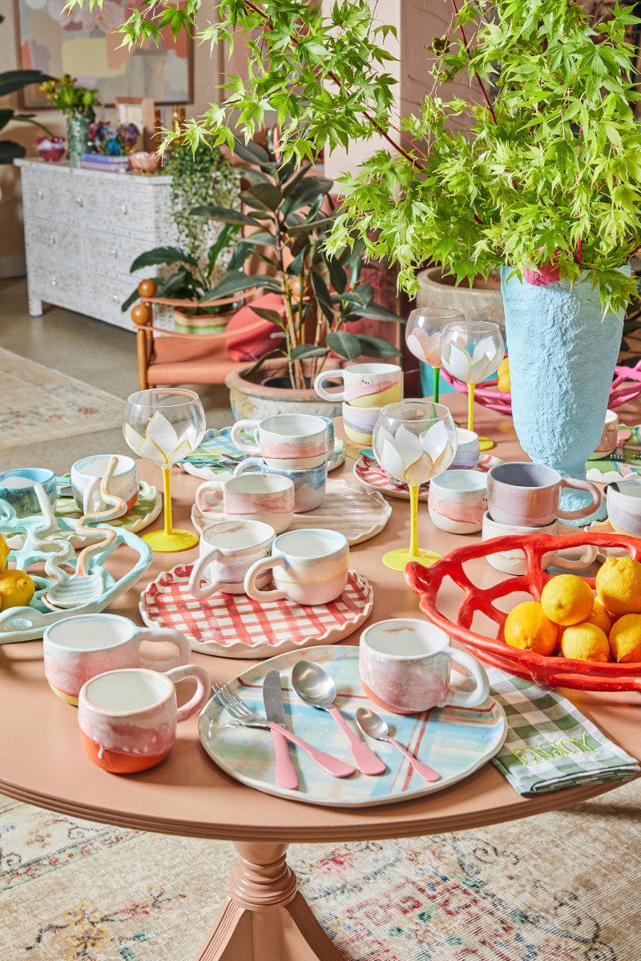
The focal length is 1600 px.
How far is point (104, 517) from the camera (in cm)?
182.9
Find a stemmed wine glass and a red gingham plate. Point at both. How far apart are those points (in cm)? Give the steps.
Stemmed wine glass: at (414, 460), depth ≈ 170.3 cm
Red gingham plate: at (251, 618), depth ≈ 162.9 cm
Gap across the image ≈ 23.6 cm
Depth gap = 170.3 - 162.9 = 7.4 cm
Distance = sqrt(gap across the image^2 + depth gap^2) = sqrt(23.6^2 + 7.4^2) = 24.7 cm
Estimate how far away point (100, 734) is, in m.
1.384
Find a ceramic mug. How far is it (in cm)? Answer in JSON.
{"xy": [102, 649], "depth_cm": 145.5}
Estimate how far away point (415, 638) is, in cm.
151.4
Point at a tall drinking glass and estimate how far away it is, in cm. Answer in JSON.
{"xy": [164, 447], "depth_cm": 179.8}
